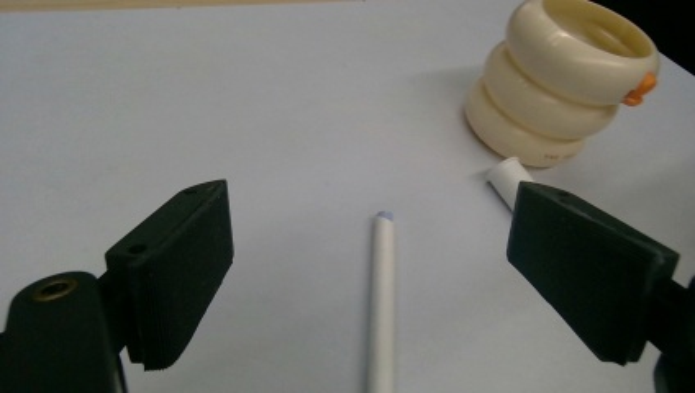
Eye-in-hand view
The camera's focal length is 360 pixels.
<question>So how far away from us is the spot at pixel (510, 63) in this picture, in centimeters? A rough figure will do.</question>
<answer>25 centimeters.</answer>
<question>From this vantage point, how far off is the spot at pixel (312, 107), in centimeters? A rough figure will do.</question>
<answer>28 centimeters.</answer>
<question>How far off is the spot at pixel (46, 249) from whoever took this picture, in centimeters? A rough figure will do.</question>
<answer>17 centimeters.</answer>
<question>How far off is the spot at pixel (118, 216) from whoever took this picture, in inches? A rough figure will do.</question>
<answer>8 inches.</answer>
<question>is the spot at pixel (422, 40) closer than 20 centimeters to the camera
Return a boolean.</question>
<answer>False</answer>
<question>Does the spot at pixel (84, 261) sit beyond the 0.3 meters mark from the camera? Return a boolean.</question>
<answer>False</answer>
